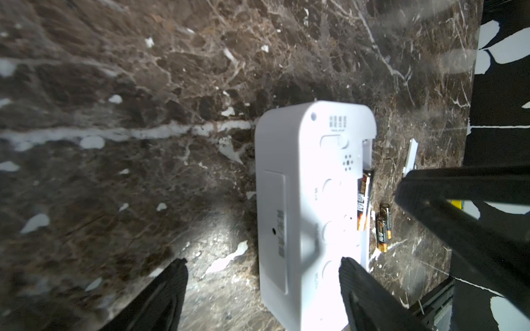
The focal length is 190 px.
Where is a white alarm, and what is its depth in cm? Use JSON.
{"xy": [313, 139], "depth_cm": 9.3}
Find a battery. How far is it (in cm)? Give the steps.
Pixel: (381, 232)
Endpoints: (379, 214), (383, 252)
Span in the image = √((383 - 379)² + (252 - 214)²) = 38 px
Physical span ≈ 4.7 cm
Distance from the camera = focal length × physical span / span in the image = 190 × 4.7 / 38 = 23.5 cm
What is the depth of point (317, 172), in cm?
9.6
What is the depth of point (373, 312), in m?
0.069
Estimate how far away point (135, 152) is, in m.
0.092
